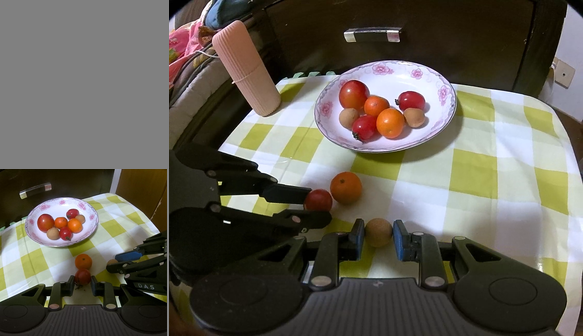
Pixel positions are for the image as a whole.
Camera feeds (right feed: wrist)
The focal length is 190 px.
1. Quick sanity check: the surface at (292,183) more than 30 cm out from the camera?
No.
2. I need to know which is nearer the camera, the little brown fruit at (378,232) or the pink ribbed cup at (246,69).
The little brown fruit.
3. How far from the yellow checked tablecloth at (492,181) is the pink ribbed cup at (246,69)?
37.8 cm.
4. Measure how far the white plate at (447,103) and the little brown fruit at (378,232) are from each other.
17.6 cm.
